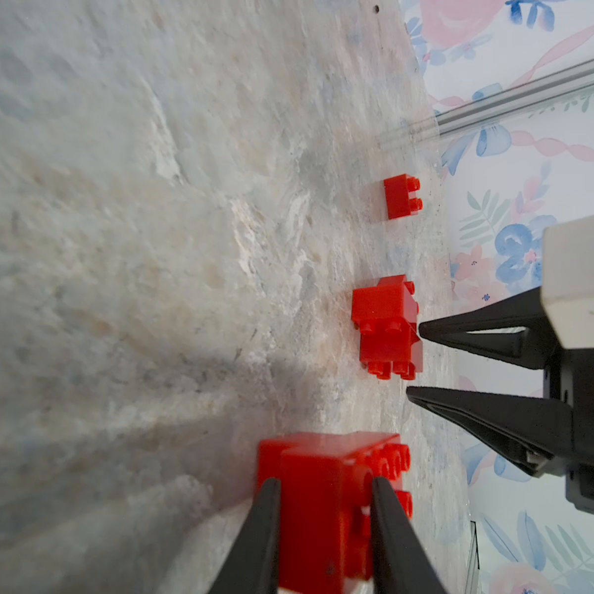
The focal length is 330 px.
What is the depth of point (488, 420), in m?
0.160
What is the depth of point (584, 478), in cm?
14.8
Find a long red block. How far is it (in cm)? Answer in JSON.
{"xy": [383, 304], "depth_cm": 19.4}
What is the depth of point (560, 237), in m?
0.106
